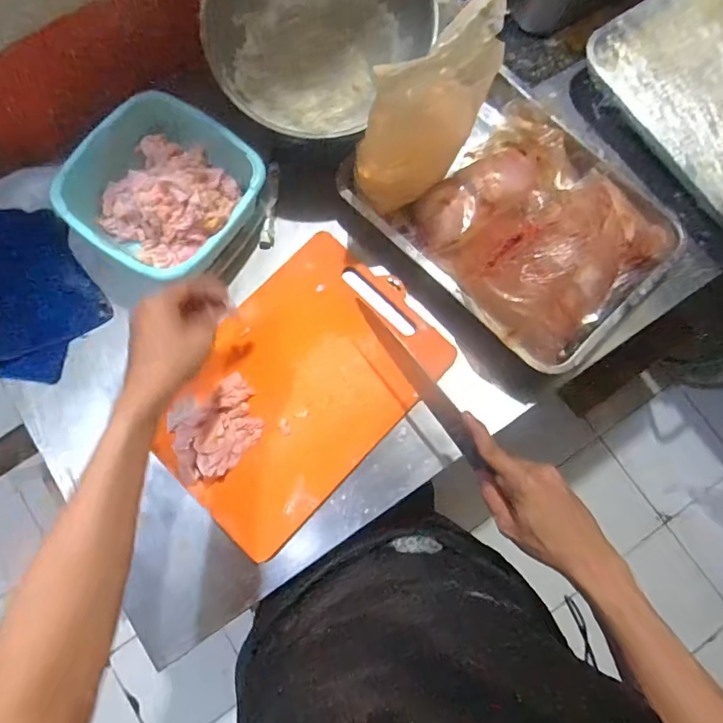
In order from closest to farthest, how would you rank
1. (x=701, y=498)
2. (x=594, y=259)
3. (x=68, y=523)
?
(x=68, y=523) → (x=594, y=259) → (x=701, y=498)

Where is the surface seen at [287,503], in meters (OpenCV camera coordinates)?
(-0.088, 0.169, 0.567)

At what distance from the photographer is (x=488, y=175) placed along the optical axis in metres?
0.595

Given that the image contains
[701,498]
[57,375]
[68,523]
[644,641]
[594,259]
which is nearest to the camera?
[68,523]

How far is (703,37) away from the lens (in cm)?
63.9

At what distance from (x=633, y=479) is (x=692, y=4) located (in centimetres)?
119.5

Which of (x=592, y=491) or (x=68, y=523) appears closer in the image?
(x=68, y=523)

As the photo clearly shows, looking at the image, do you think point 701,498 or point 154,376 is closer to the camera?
point 154,376

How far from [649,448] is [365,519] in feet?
3.987

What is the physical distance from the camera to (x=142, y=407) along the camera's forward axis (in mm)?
394

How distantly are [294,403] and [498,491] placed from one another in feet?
0.845

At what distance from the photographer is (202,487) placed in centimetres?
55.8

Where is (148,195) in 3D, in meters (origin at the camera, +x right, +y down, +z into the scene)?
(-0.252, -0.197, 0.565)

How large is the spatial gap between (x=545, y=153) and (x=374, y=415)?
1.321ft

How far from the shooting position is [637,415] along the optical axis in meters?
1.454

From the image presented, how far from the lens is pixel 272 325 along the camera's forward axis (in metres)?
0.605

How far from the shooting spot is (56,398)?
0.601 m

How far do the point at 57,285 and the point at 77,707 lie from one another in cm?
49.5

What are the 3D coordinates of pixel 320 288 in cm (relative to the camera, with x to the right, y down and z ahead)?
(-5.3, -9.4, 61.6)

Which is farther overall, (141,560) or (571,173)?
(571,173)

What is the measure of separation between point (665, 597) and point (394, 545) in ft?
4.328

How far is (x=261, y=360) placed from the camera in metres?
0.596

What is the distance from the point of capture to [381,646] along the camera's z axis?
0.369 m
